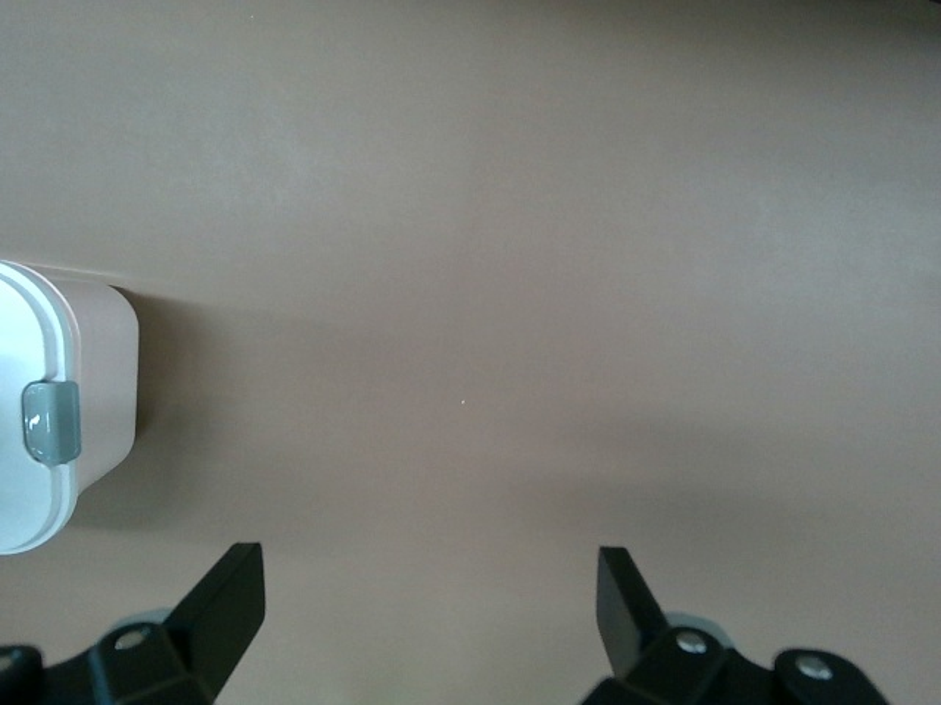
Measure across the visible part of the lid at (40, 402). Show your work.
Actual size ~ 21.9 cm
Edge pixels: (40, 275), (40, 542)
Size in pixels = 542 - 275 = 267 px
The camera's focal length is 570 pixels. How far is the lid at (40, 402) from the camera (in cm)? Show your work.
Distance = focal length * actual size / size in pixels = 570 * 21.9 / 267 = 46.8 cm
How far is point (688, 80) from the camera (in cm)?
54.5
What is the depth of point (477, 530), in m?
0.617
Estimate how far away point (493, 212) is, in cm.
56.3
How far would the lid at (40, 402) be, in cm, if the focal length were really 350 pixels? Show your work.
Distance = focal length * actual size / size in pixels = 350 * 21.9 / 267 = 28.7 cm
